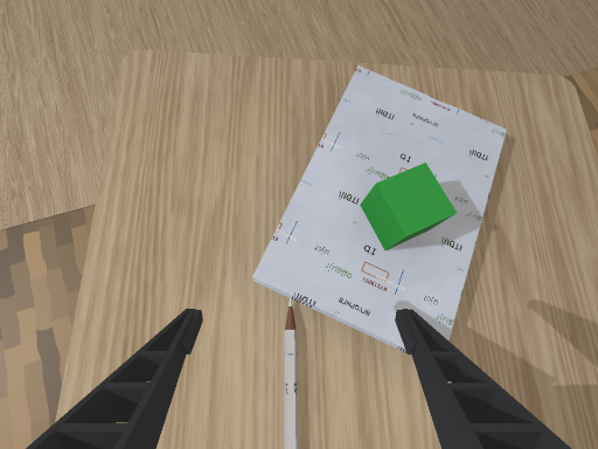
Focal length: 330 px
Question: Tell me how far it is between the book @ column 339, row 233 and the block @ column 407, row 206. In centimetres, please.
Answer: 5.0 cm

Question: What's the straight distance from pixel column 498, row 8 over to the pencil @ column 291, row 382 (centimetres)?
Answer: 177.7 cm

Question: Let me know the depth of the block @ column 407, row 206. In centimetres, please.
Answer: 20.0 cm

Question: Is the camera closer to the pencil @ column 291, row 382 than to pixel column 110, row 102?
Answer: Yes

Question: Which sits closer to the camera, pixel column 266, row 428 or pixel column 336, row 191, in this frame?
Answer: Pixel column 266, row 428

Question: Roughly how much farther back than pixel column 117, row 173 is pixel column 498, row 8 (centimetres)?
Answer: 115.8 cm

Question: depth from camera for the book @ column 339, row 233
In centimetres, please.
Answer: 23.0 cm

